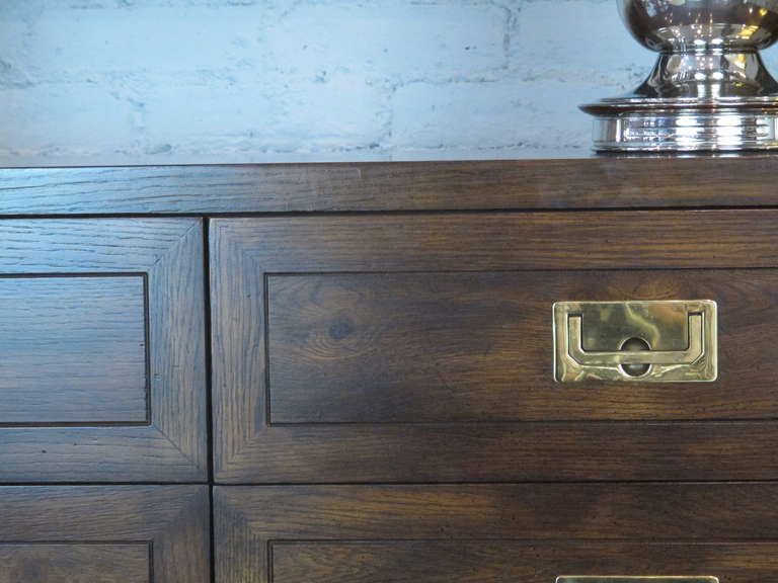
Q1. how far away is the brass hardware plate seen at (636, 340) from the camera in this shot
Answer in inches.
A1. It's 38.1 inches away.

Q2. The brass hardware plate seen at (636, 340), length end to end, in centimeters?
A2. It comes to about 10.5 centimeters.

